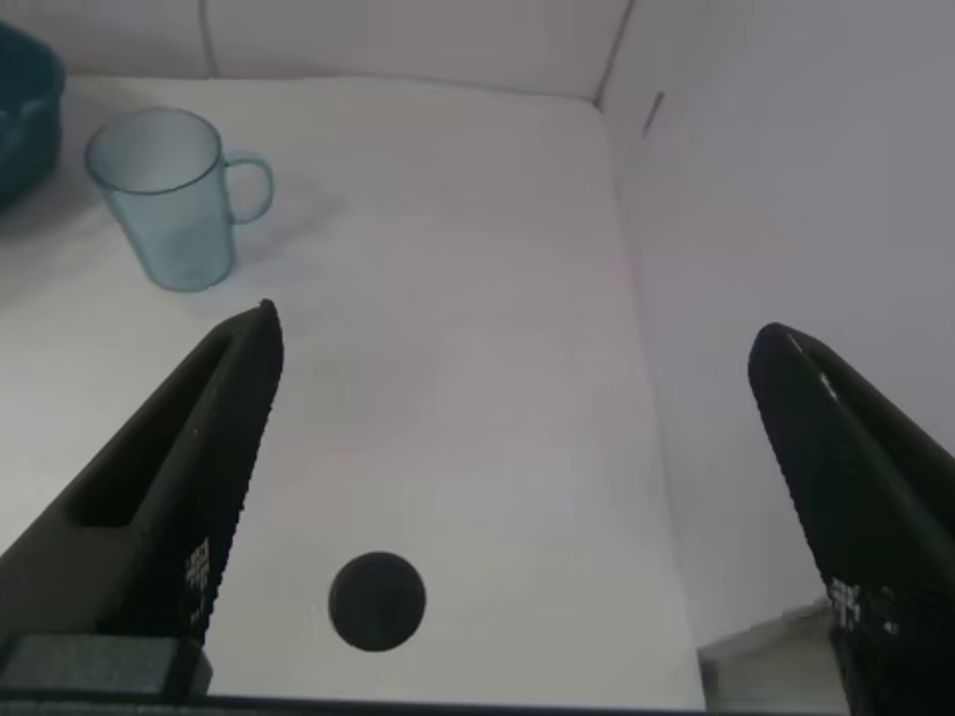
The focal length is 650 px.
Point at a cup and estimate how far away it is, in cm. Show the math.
Position in the image: (156, 160)
Opposite edges: (134, 245), (212, 125)
Span in pixels = sqrt((212 - 134)**2 + (245 - 125)**2) = 143 px
Physical span ~ 9.8 cm
Depth = focal length * physical span / span in pixels = 650 * 9.8 / 143 = 44.5 cm
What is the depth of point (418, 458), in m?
0.45
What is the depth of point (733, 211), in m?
0.40
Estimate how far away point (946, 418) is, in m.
0.24
